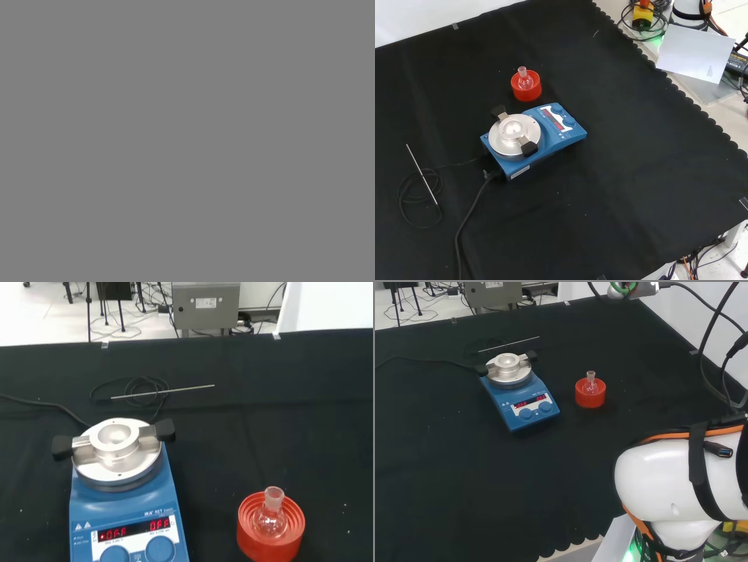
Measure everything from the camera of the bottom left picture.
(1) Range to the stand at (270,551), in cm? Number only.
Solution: 49.2
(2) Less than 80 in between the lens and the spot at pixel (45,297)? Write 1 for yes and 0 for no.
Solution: 0
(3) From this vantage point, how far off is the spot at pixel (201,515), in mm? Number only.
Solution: 580
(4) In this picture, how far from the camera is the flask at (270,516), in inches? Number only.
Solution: 20.0
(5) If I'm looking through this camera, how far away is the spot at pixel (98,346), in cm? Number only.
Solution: 102.3
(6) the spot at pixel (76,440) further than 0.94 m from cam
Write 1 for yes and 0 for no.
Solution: 0
